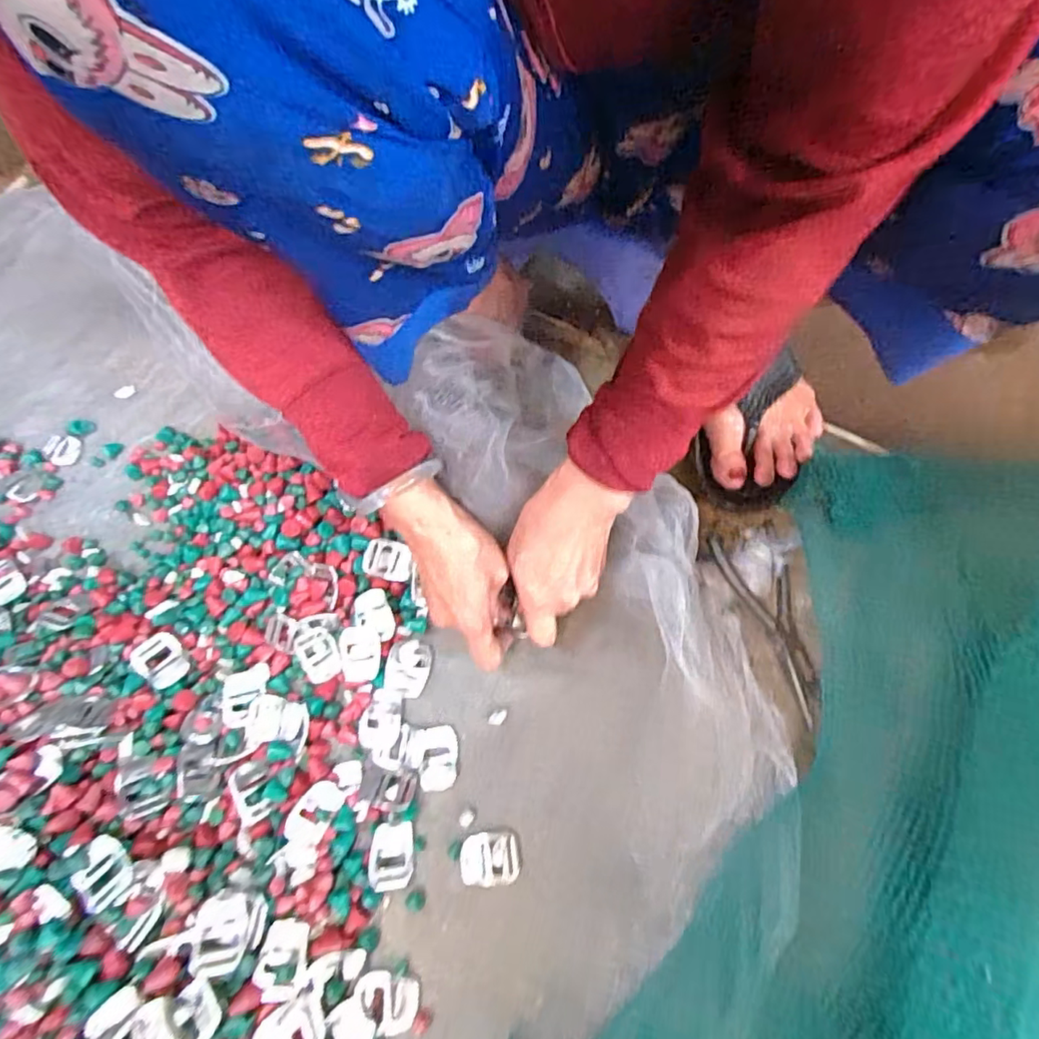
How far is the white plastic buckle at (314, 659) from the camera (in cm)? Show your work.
Endpoints: (317, 626), (317, 684)
True size ≈ 4.5 cm
Size in the image = 684 - 626 = 58 px
Focal length ≈ 570 px
Depth = focal length · true size / size in the image = 570 · 4.5 / 58 = 44.2 cm
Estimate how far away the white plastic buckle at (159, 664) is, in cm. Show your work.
Endpoints: (140, 676), (180, 642)
True size ≈ 4.0 cm
Size in the image = √((180 - 140)² + (676 - 642)²) = 52 px
Depth = focal length · true size / size in the image = 570 · 4.0 / 52 = 43.8 cm
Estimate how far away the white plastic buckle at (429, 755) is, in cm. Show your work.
Endpoints: (432, 726), (432, 792)
True size ≈ 4.8 cm
Size in the image = 792 - 726 = 66 px
Depth = focal length · true size / size in the image = 570 · 4.8 / 66 = 41.5 cm
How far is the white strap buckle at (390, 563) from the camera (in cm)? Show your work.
Endpoints: (362, 562), (412, 562)
True size ≈ 4.0 cm
Size in the image = 412 - 362 = 50 px
Depth = focal length · true size / size in the image = 570 · 4.0 / 50 = 45.6 cm
